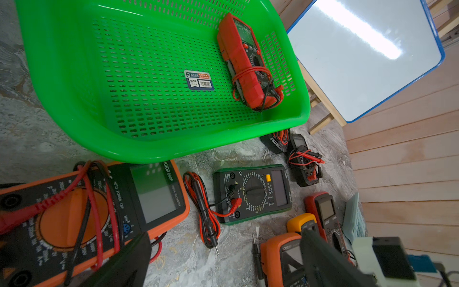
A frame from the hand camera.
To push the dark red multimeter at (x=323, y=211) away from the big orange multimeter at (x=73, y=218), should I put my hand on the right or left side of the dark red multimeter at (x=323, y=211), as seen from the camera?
left
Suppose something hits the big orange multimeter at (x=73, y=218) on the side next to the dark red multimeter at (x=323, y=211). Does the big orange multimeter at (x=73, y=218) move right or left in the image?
left
